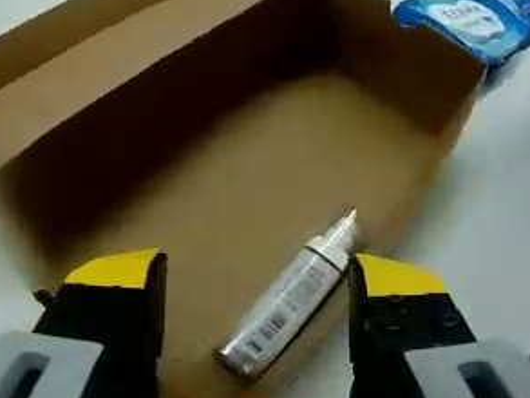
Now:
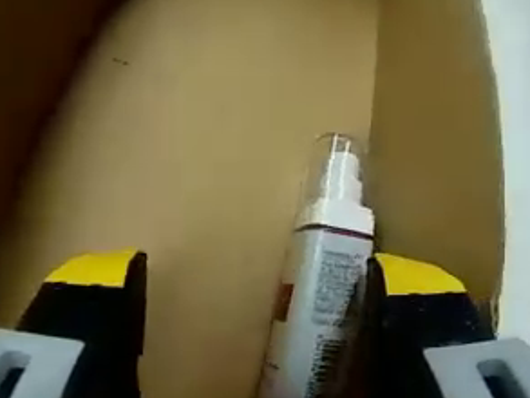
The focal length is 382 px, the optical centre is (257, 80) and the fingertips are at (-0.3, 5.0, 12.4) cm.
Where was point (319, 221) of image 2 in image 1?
[315, 248]
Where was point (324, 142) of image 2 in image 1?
[344, 214]
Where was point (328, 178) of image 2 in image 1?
[332, 229]
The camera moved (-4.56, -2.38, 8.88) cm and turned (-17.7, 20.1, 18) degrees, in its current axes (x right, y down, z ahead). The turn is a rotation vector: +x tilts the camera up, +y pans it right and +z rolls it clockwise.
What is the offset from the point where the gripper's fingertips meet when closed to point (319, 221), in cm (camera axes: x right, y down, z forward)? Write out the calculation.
Match in image 1: (315, 248)
Lens distortion: too large to triangulate
Depth ≈ 13.0 cm
Right of the camera ≈ 2.2 cm
Down from the camera ≈ 5.1 cm
From the fingertips = (right, down, depth) − fingertips = (2.2, 5.1, 13.0) − (-0.3, 5.0, 12.4) = (2.5, 0.1, 0.6) cm
Would closing now pinch that exact spot? maybe
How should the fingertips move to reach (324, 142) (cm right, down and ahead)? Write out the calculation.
Match in image 1: (344, 214)
Lens distortion: too large to triangulate
Depth ≈ 16.4 cm
Right of the camera = (x − centre x) × depth ÷ focal length = (324 − 257) × 16.4 ÷ 382 = 2.9 cm
Down from the camera = (y − centre y) × depth ÷ focal length = (142 − 80) × 16.4 ÷ 382 = 2.7 cm
From the fingertips = (right, down, depth) − fingertips = (2.9, 2.7, 16.4) − (-0.3, 5.0, 12.4) = (3.2, -2.3, 4.0) cm
Would closing now pinch that exact spot? no
